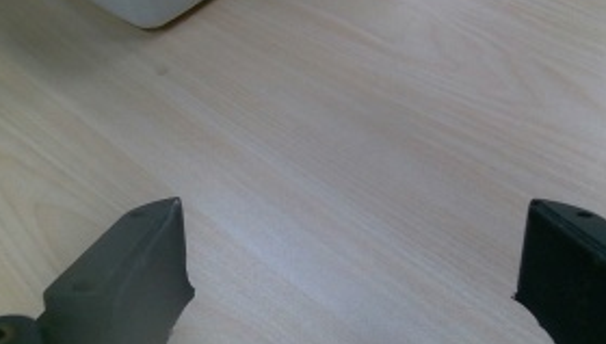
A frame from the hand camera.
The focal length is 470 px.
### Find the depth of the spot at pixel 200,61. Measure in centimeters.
Approximately 22.8 cm.

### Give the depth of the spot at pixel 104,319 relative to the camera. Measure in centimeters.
Approximately 6.5 cm.

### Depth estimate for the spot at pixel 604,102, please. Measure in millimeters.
Approximately 202 mm.

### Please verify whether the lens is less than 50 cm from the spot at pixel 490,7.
Yes.

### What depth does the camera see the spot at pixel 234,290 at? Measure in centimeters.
Approximately 16.2 cm.

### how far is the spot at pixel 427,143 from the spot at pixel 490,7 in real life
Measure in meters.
Approximately 0.097 m.

